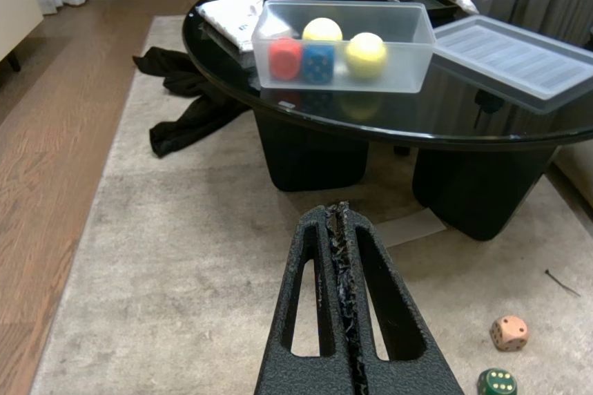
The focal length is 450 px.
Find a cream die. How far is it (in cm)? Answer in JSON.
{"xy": [509, 333], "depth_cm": 79.3}
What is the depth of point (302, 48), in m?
0.619
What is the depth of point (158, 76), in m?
1.636
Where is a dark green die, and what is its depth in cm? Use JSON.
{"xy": [497, 388], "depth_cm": 71.3}
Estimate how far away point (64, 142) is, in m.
1.332
